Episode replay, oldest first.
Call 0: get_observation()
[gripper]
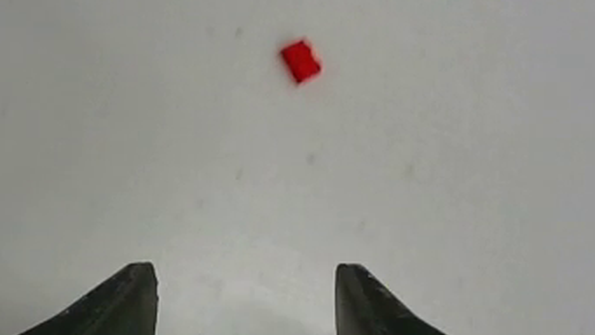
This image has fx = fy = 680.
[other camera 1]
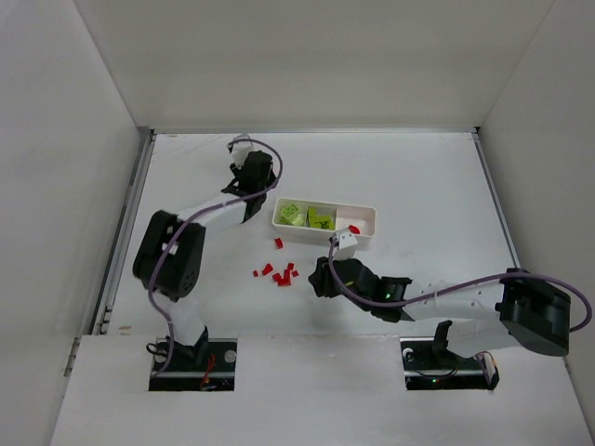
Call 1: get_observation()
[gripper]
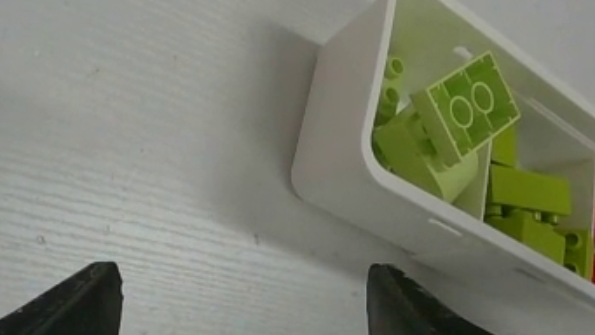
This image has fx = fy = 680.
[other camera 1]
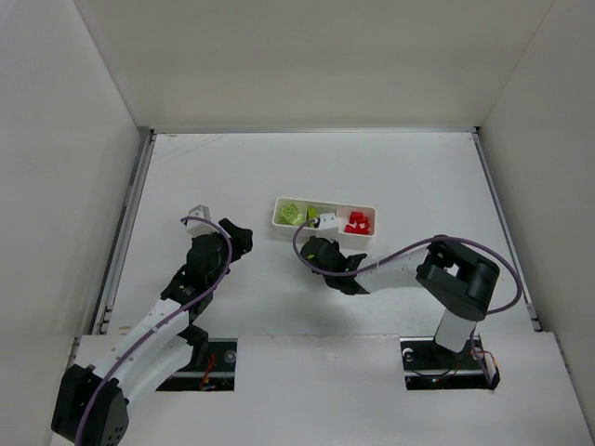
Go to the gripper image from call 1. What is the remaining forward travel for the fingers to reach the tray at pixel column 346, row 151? approximately 0.095 m
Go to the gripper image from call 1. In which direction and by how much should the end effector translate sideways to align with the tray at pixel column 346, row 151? right 0.031 m
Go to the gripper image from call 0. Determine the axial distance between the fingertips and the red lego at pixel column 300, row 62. approximately 0.135 m
